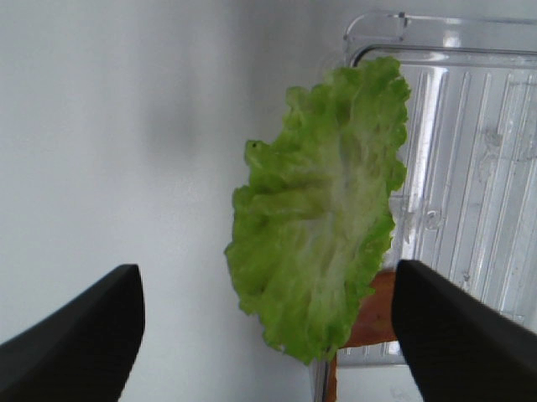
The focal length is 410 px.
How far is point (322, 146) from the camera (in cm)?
14.2
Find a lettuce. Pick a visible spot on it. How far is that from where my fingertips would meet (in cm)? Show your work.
Where the fingertips would meet: pixel (266, 291), depth ≈ 12.1 cm
Lettuce: pixel (324, 210), depth ≈ 14.7 cm
Forward = object depth − fingertip depth = 14.7 − 12.1 = 2.6 cm
Right of the fingertips ≈ 2.0 cm
Down from the fingertips ≈ -2.2 cm
Total distance = √(forward² + right² + down²) = √(2.6² + 2.0² + (-2.2)²) = 3.9 cm
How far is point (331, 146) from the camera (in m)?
0.144
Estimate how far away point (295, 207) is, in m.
0.139
